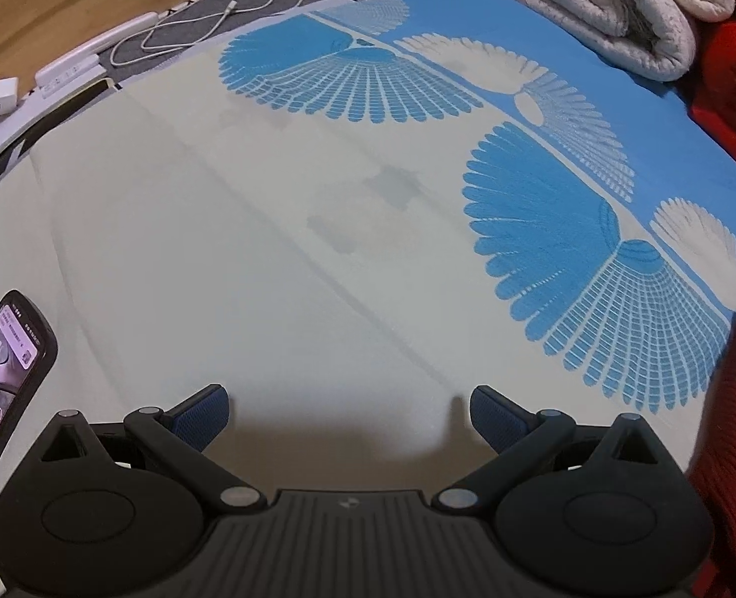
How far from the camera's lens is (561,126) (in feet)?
0.929

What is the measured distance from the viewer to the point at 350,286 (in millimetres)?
199

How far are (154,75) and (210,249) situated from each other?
243mm

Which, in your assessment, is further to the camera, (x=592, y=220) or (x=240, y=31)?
(x=240, y=31)

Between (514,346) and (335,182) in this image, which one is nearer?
(514,346)

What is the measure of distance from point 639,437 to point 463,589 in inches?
2.74

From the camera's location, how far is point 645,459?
68 millimetres

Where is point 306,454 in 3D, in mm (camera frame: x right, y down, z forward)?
(-28, 72, 161)

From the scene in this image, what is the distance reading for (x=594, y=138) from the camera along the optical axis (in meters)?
0.284

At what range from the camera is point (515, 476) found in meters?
0.068

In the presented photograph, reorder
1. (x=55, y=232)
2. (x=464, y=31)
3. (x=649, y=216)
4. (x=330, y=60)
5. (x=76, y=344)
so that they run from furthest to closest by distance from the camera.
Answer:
(x=464, y=31) > (x=330, y=60) > (x=649, y=216) > (x=55, y=232) > (x=76, y=344)

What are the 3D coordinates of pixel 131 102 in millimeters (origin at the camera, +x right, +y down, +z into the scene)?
(-219, -185, 260)

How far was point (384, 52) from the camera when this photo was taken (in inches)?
12.20

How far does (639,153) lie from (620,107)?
9.1cm

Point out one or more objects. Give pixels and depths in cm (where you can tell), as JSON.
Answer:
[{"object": "sheet", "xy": [212, 244], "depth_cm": 20.4}, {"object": "quilt", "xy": [611, 15]}]

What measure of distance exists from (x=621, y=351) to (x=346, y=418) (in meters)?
0.171

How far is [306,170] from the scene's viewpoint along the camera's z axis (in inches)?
9.16

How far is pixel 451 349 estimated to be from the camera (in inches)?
7.37
